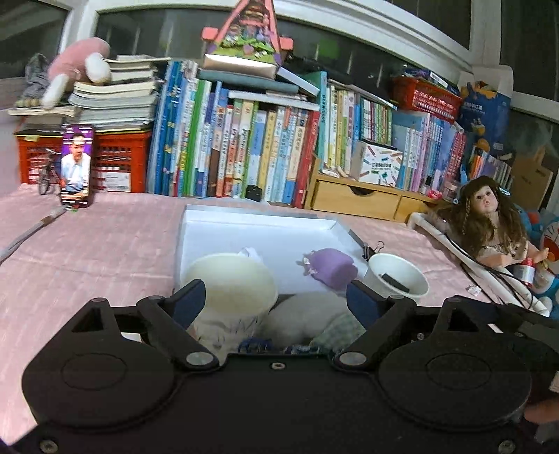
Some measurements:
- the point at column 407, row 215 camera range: 66 cm.
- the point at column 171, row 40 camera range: 62 cm.
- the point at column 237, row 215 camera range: 46 cm.
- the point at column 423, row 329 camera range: 8 cm.
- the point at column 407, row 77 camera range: 59 cm.
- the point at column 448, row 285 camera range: 40 cm.
